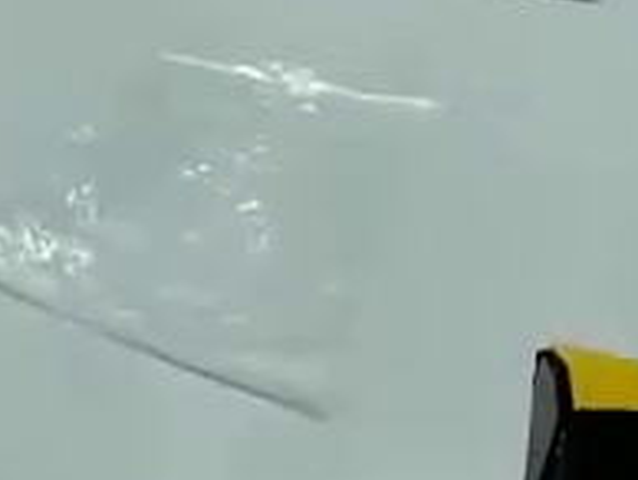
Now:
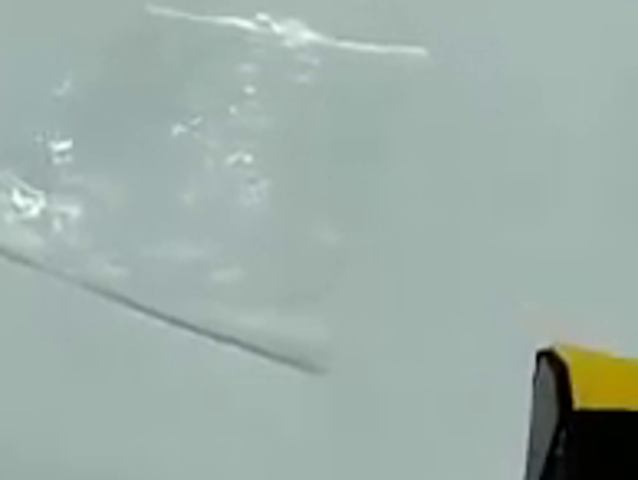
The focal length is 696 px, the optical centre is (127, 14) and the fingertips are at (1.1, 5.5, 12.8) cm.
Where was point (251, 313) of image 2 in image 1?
[257, 359]
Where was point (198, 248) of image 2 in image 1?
[207, 294]
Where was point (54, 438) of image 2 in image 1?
[61, 476]
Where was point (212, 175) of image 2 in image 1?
[221, 222]
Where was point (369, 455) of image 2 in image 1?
out of view
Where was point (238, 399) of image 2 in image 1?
[243, 442]
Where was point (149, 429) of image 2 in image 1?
[156, 469]
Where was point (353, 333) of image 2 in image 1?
[357, 380]
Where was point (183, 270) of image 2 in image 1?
[192, 315]
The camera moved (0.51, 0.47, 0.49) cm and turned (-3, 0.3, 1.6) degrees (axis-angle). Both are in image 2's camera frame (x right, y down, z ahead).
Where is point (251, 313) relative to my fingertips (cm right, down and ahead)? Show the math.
In image 1: (257, 359)
Lens distortion: too large to triangulate
Estimated depth ≈ 21.7 cm
Right of the camera ≈ 4.2 cm
Down from the camera ≈ 10.1 cm
From the fingertips = (right, down, depth) - fingertips = (4.2, 10.1, 21.7) - (1.1, 5.5, 12.8) = (3.1, 4.6, 8.9) cm
If I closed now, would that point be between the fingertips? no
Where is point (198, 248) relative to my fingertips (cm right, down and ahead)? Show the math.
In image 1: (207, 294)
Lens distortion: too large to triangulate
Estimated depth ≈ 24.8 cm
Right of the camera ≈ 2.7 cm
Down from the camera ≈ 8.7 cm
From the fingertips = (right, down, depth) - fingertips = (2.7, 8.7, 24.8) - (1.1, 5.5, 12.8) = (1.6, 3.2, 12.0) cm
If I closed now, would that point be between the fingertips? no
